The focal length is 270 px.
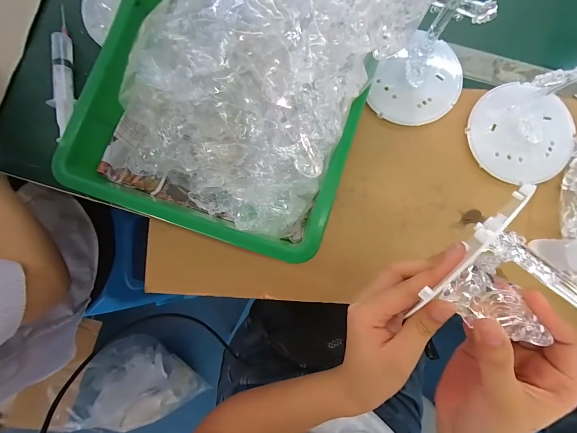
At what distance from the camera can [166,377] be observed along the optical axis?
933mm

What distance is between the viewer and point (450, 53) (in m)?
0.35

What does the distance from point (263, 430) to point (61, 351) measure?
0.46 meters

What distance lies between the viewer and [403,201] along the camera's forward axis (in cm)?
34.8

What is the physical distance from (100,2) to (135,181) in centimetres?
23.9

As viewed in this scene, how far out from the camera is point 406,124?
0.35 meters

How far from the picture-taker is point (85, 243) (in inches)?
18.97

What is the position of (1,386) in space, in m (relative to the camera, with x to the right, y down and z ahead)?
(-0.405, 0.241, 0.394)

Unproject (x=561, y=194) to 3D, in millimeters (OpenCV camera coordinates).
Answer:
(339, -28, 338)

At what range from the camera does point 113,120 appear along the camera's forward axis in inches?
12.11

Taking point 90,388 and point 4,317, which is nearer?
point 4,317

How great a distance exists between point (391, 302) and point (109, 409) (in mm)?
1050

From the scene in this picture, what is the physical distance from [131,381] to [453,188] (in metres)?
1.09

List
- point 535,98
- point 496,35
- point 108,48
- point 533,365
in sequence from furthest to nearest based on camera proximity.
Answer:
1. point 496,35
2. point 535,98
3. point 108,48
4. point 533,365

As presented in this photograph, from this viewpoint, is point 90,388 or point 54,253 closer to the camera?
point 54,253

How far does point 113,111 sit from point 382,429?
0.55 metres

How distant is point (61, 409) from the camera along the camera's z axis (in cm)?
82.5

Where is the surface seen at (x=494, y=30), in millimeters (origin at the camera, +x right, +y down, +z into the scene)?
(345, -311, 453)

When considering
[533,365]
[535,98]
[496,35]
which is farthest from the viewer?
[496,35]

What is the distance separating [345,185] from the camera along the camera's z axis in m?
0.35

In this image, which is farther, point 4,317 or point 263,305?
point 263,305

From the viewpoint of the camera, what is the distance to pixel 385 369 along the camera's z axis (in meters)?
0.19

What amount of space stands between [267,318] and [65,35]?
49.2 centimetres
